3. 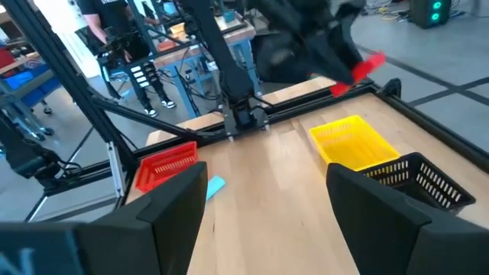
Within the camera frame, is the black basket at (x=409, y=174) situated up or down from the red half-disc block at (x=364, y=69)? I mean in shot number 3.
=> Down.
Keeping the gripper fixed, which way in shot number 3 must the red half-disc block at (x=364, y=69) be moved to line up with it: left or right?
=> Left.
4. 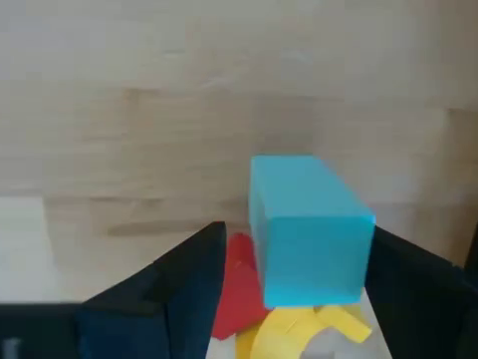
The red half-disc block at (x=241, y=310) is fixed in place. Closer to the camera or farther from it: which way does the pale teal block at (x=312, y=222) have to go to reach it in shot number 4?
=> Farther.
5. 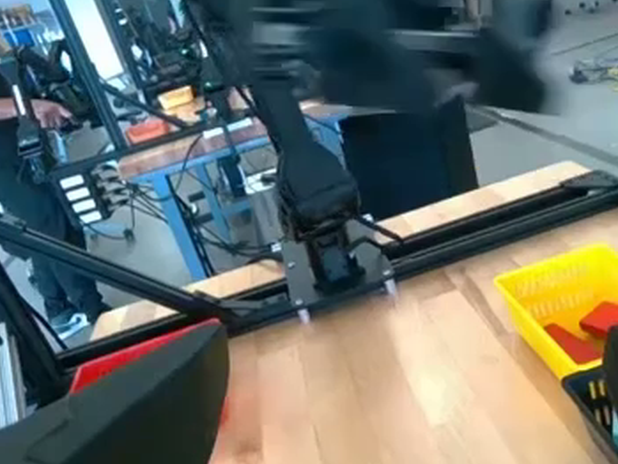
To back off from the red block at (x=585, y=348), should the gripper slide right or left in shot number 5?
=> Left.
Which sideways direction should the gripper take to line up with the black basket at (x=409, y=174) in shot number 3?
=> Right.
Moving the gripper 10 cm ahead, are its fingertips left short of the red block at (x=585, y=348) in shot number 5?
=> Yes.
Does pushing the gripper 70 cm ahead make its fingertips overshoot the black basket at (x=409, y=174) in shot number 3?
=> Yes.
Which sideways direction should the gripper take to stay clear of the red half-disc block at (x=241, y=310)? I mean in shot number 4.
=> Right.
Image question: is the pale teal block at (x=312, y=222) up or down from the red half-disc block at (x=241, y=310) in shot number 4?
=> Up.
